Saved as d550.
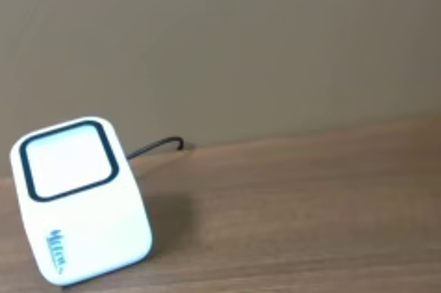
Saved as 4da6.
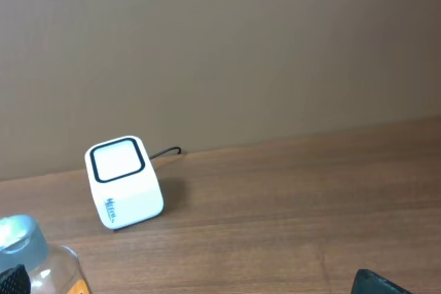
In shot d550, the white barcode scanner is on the left.
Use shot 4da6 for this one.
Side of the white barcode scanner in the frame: left.
